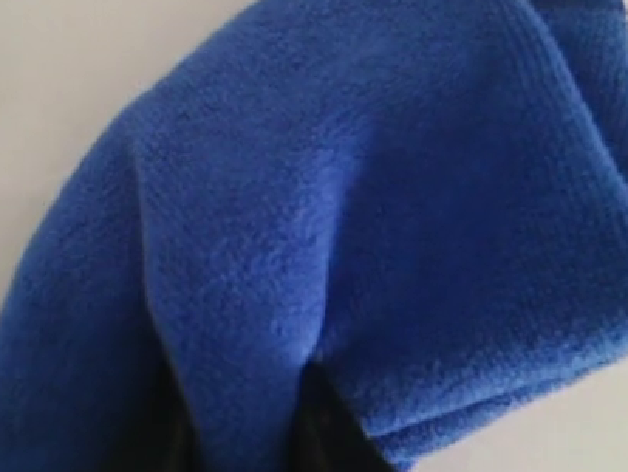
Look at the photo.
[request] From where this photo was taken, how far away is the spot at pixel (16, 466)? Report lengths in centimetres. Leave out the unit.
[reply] 10.9
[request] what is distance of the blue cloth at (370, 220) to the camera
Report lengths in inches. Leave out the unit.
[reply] 4.9
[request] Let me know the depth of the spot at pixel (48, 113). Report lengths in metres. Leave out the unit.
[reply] 0.125
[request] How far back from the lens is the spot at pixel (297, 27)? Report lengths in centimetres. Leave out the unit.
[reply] 12.7
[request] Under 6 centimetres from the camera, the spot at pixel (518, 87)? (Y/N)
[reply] N
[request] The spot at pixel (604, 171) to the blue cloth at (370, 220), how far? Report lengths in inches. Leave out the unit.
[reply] 1.4
